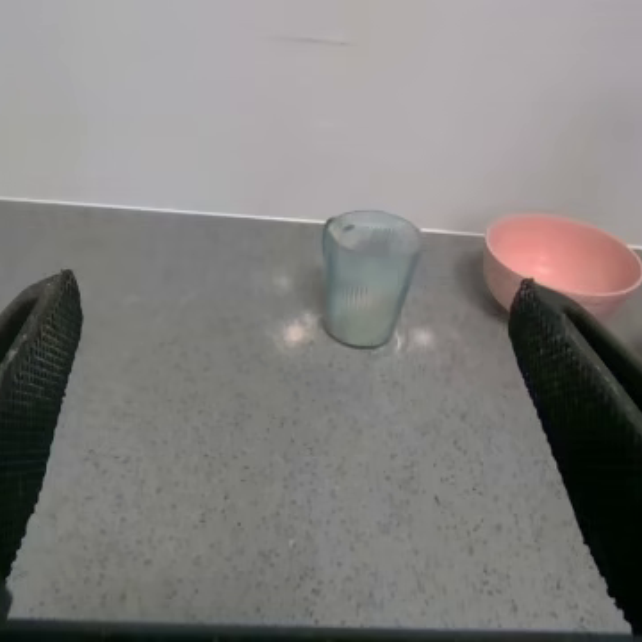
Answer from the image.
[request] How wide does the hand have to open to take the cup, in millimeters?
[reply] Approximately 77 millimeters
[request] How long is the cup at its longest point, in millimeters?
[reply] Approximately 129 millimeters
[request] Determine the distance from the bowl at (562, 264) to the cup at (368, 279). Use millimeters.
[reply] Approximately 248 millimeters
[request] Give me the depth of the bowl. Use millimeters.
[reply] Approximately 609 millimeters
[request] Give me the depth of the cup. Use millimeters.
[reply] Approximately 513 millimeters
